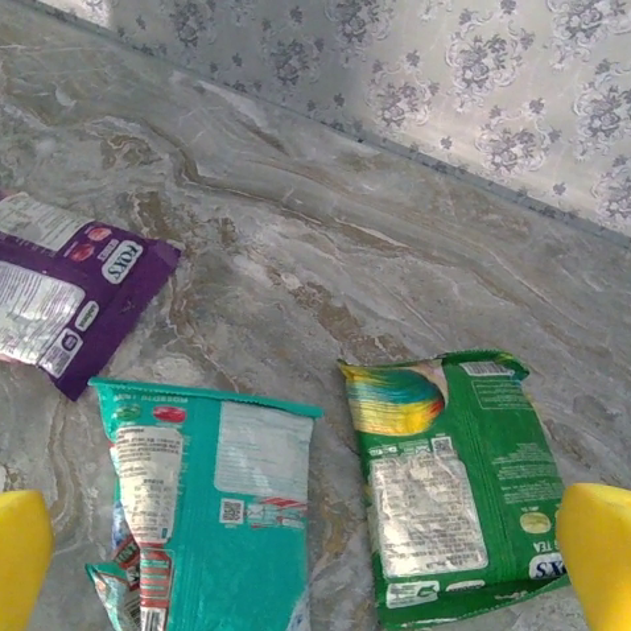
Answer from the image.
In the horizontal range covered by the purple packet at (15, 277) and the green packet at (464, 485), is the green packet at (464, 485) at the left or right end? right
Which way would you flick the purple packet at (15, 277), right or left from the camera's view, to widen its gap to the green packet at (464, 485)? left
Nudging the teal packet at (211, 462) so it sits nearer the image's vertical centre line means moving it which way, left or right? right
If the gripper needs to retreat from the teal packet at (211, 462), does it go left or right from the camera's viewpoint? right
